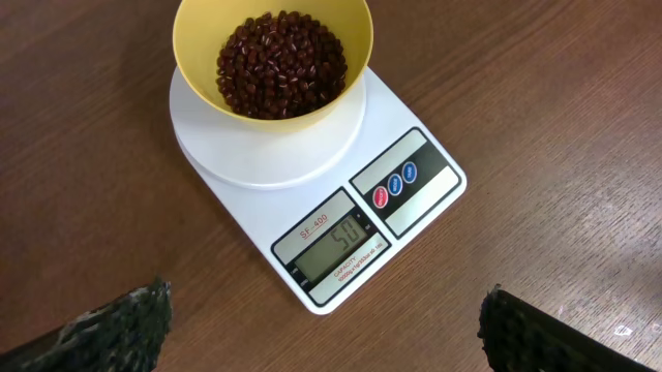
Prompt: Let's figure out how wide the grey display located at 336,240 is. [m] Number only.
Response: 0.022

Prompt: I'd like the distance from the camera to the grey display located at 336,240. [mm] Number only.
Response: 238

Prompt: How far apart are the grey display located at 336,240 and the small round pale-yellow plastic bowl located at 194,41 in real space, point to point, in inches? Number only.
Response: 6.4

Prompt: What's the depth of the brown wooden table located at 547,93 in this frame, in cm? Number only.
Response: 28.6

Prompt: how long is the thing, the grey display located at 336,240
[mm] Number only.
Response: 51

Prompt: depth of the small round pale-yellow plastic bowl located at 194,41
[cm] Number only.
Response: 21.5

